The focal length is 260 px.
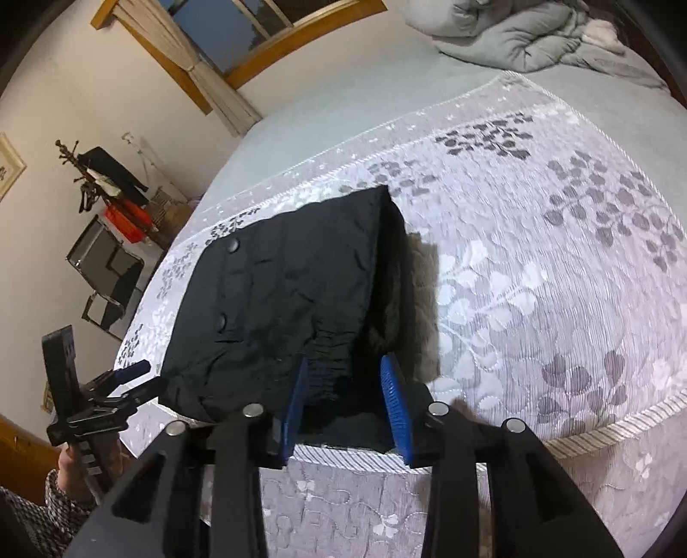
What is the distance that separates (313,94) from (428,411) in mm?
1651

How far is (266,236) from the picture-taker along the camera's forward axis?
238 mm

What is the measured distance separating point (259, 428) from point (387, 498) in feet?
0.547

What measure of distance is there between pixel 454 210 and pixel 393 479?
0.912 feet

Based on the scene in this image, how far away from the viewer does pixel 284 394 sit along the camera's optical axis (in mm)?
85

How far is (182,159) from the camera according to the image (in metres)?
2.087

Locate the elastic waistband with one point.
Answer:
(326, 369)

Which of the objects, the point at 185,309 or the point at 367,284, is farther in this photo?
the point at 185,309

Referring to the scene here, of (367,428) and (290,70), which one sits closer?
(367,428)

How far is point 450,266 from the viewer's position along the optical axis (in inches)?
9.30

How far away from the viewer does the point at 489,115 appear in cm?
34.4

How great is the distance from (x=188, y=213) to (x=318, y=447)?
9.147 feet

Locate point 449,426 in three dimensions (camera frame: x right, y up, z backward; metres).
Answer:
(0.031, -0.039, -0.065)

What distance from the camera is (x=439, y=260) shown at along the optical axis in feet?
0.808

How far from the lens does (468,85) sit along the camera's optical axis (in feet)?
1.523

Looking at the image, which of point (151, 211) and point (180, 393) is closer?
point (180, 393)

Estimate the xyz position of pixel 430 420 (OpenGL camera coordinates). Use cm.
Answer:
(2.7, -3.9, -7.0)

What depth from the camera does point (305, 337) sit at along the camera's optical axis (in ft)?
0.583
